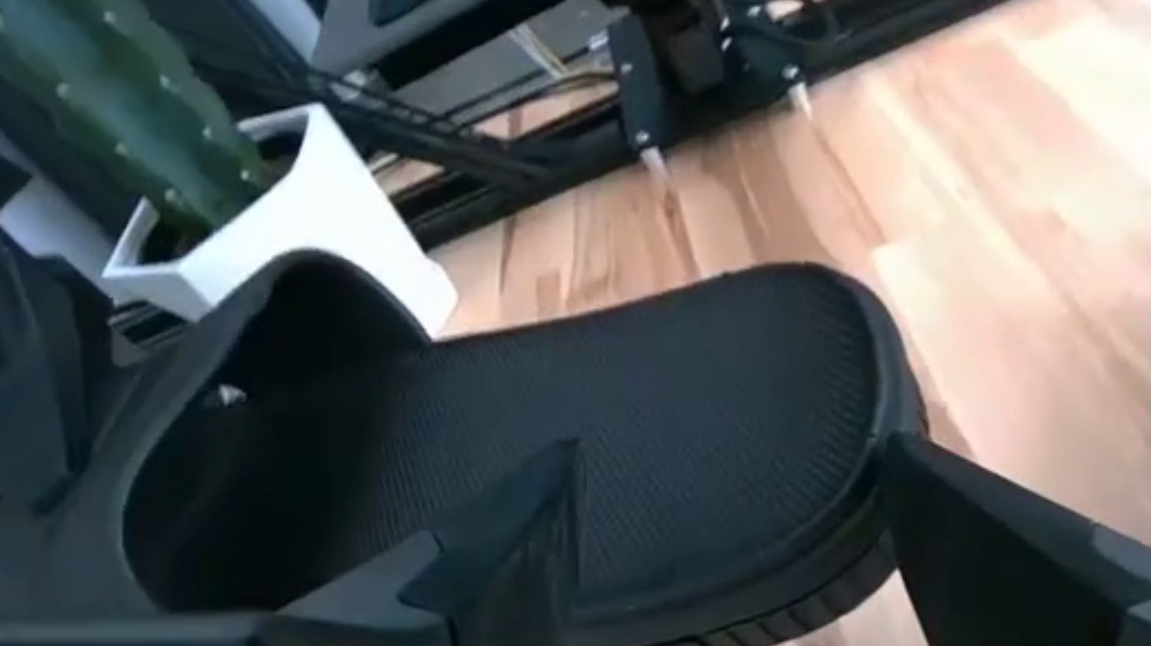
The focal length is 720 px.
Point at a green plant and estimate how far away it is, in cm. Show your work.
Location: (47, 9)
Endpoints: (53, 121), (150, 20)
Span in the image = sqrt((150 - 53)**2 + (121 - 20)**2) = 140 px
True span ~ 6.5 cm
Distance = focal length * true span / span in the image = 720 * 6.5 / 140 = 33.4 cm
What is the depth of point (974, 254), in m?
0.35
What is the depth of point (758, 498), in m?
0.12
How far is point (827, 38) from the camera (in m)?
0.48
